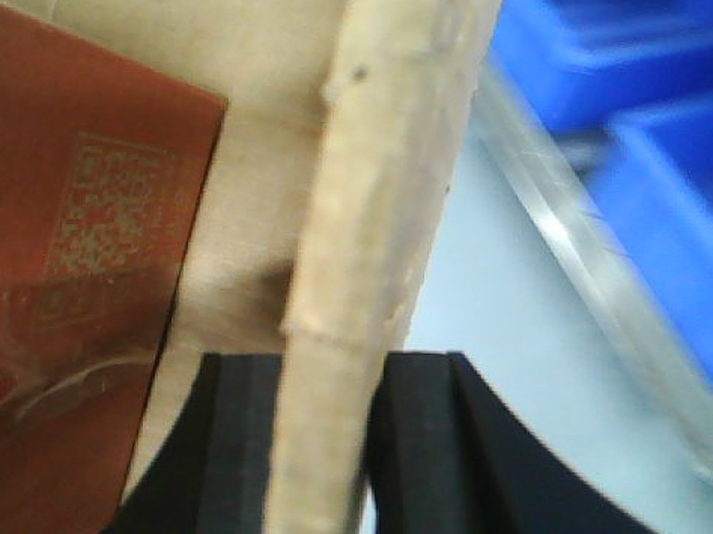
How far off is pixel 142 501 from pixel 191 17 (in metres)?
0.214

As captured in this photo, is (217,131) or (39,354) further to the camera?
(217,131)

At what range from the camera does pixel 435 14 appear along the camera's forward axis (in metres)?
0.071

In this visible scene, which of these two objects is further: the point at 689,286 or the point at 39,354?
the point at 689,286

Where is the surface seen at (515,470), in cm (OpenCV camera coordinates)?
(1.5, 2.0, 7.5)

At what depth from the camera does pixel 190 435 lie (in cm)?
8.4

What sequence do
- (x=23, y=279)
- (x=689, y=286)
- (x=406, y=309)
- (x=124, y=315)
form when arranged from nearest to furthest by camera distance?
(x=406, y=309) → (x=23, y=279) → (x=124, y=315) → (x=689, y=286)

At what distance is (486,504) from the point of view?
0.076 meters

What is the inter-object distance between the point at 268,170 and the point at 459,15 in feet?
0.571

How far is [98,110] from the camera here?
0.557 ft

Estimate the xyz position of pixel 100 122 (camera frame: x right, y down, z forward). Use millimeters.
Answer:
(-61, -34, 172)

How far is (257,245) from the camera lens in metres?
0.258

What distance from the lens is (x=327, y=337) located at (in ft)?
0.251

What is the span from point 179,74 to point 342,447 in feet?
0.649

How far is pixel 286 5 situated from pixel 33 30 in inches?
5.10

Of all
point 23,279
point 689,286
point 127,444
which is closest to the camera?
point 23,279

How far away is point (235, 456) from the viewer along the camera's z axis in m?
0.082

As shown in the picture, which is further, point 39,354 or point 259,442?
point 39,354

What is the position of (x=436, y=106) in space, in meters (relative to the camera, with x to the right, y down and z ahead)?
(0.010, -0.019, 0.088)

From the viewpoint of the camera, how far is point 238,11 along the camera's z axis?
0.254 metres

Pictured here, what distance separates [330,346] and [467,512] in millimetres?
22

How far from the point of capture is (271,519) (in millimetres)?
75

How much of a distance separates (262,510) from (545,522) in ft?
0.096
